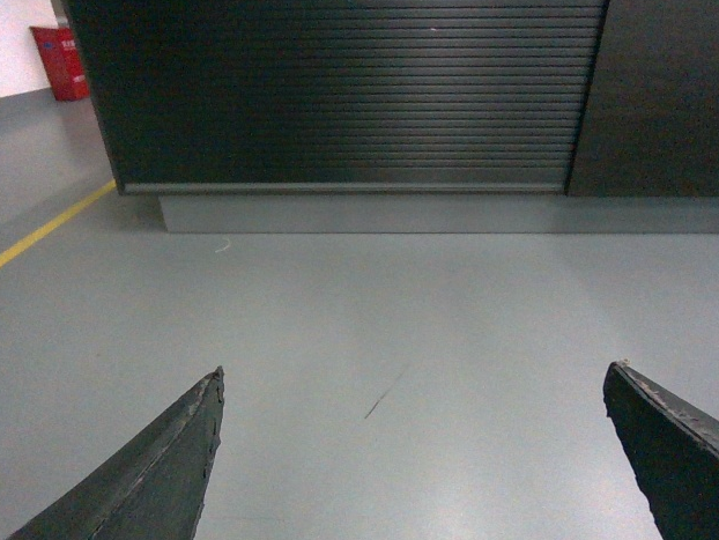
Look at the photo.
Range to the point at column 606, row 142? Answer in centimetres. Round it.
About 124 centimetres from the camera.
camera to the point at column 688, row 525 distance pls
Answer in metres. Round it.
That's 0.07 metres.
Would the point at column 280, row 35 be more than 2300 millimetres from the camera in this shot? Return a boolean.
false
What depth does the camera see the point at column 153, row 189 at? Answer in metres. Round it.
It's roughly 1.42 metres from the lens.
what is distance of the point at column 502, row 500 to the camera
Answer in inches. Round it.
About 28 inches from the camera.
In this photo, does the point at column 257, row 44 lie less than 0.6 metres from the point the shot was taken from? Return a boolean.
false
